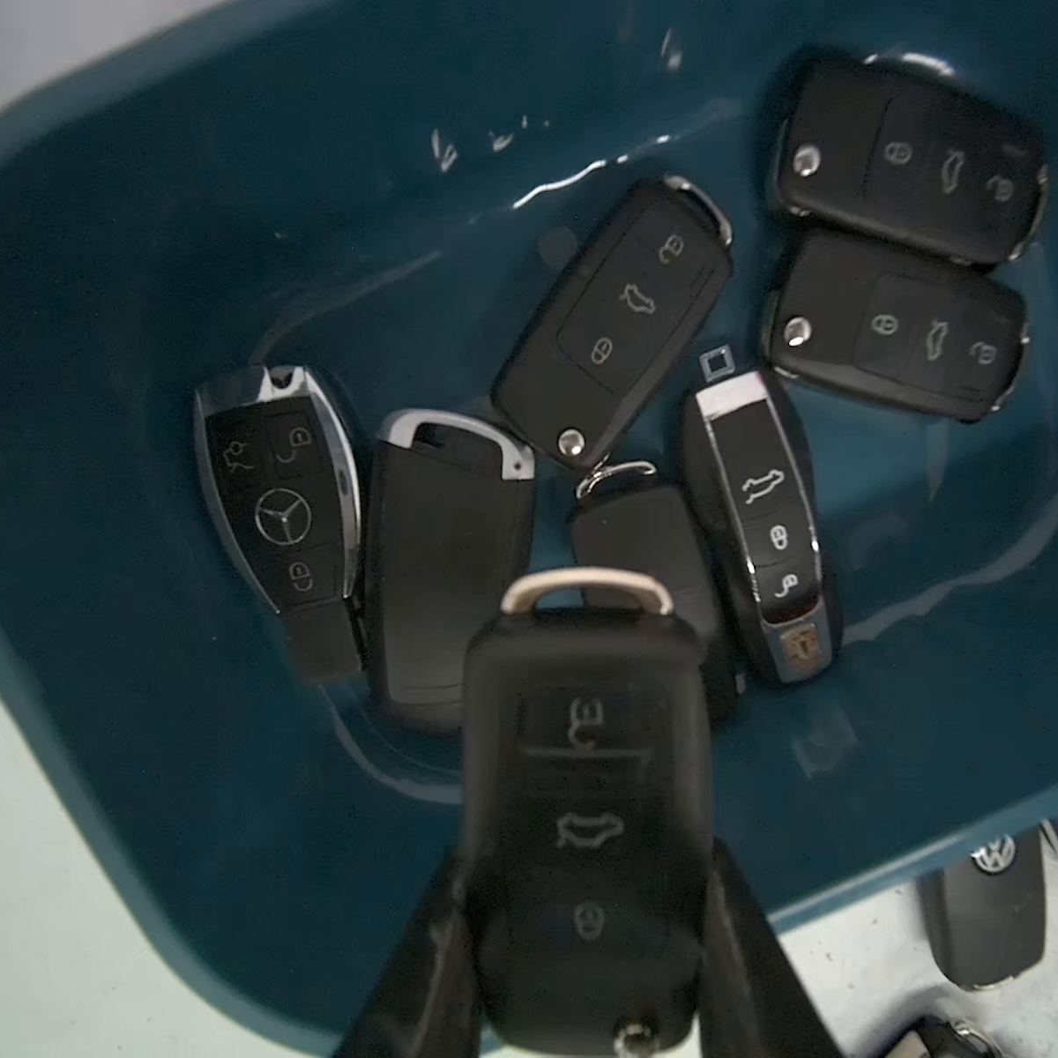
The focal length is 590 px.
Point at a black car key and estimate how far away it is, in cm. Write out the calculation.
Location: (618, 321)
Edges: (526, 438), (712, 201)
Span in pixels = sqrt((712 - 526)^2 + (438 - 201)^2) = 301 px
Actual span ≈ 6.9 cm
Distance from the camera = focal length * actual span / span in pixels = 590 * 6.9 / 301 = 13.5 cm
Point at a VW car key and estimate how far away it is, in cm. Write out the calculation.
Location: (453, 475)
Edges: (437, 733), (456, 414)
Span in pixels = sqrt((456 - 437)^2 + (733 - 414)^2) = 320 px
Actual span ≈ 7.3 cm
Distance from the camera = focal length * actual span / span in pixels = 590 * 7.3 / 320 = 13.5 cm
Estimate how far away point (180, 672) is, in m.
0.12
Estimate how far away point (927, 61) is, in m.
0.14
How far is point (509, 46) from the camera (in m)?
0.11
